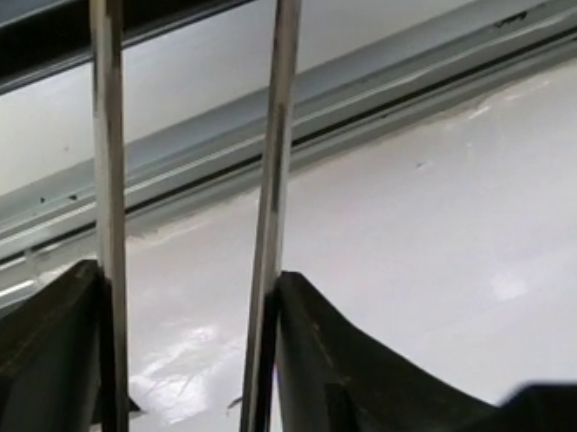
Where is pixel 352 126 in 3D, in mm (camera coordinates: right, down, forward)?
(28, -41, 314)

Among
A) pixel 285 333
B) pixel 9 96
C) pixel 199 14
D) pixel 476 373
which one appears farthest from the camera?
pixel 476 373

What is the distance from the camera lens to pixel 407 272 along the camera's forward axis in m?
0.376

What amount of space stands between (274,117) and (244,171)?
3.2 centimetres

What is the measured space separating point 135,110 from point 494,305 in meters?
0.245

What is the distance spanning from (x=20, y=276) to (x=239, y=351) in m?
0.130

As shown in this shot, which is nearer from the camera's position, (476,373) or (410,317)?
(410,317)

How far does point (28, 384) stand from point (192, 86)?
0.216 m

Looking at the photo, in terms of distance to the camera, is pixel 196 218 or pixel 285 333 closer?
pixel 285 333

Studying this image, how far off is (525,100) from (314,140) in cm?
9.8

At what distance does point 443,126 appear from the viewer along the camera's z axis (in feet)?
1.052

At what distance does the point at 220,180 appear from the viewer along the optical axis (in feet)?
1.030

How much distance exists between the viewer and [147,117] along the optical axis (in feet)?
0.936

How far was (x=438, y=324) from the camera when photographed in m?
0.412

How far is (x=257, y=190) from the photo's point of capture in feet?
1.044

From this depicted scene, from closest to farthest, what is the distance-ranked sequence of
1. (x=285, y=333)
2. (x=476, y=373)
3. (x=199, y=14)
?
(x=285, y=333), (x=199, y=14), (x=476, y=373)

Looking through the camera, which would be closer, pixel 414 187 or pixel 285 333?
pixel 285 333

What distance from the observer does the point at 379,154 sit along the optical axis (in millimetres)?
321

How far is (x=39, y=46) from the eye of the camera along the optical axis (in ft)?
0.787

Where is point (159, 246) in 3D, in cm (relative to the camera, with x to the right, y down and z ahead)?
(-6.2, 1.4, 32.2)

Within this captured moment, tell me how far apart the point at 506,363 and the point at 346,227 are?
0.180 m

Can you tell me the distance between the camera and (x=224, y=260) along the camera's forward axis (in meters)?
0.337

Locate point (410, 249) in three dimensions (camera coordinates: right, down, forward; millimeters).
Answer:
(63, 18, 366)
